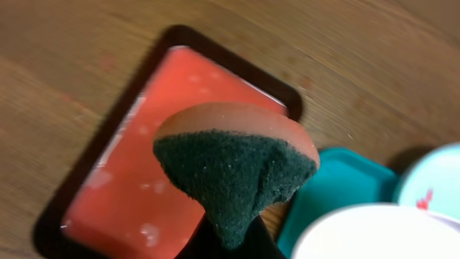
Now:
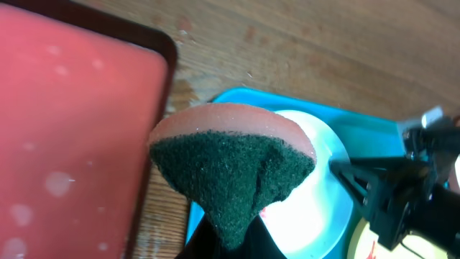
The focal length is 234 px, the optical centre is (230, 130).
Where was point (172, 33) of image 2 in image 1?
[295, 88]
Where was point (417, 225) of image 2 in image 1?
moved
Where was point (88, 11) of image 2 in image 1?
[246, 64]
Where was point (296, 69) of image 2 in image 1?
[395, 143]
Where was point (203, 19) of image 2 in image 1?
[322, 81]
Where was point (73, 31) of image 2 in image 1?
[225, 72]
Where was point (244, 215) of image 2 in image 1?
on the gripper
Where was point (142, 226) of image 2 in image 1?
hidden
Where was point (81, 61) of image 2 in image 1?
[224, 96]
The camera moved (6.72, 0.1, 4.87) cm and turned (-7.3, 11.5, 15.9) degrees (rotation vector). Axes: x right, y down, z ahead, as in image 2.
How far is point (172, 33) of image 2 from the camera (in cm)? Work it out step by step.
In image 1: (295, 88)
Lens distortion: small
With the camera's turn undone = (295, 88) rotated by (7.3, -11.5, -15.9) degrees = (230, 48)
Parallax in x = 230 - 172 = 58 px
Pixels from centre = 230 - 230 = 0 px
Depth = (focal length * move right - pixels from centre * move ahead) / parallax = (234 * 6.72 - 0 * 4.87) / 58 = (1572.48 - 0) / 58 = 1572.48 / 58 = 27.1 cm
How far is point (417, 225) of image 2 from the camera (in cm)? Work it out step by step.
In image 1: it moved, so can't triangulate
Estimated depth ~ 22.6 cm
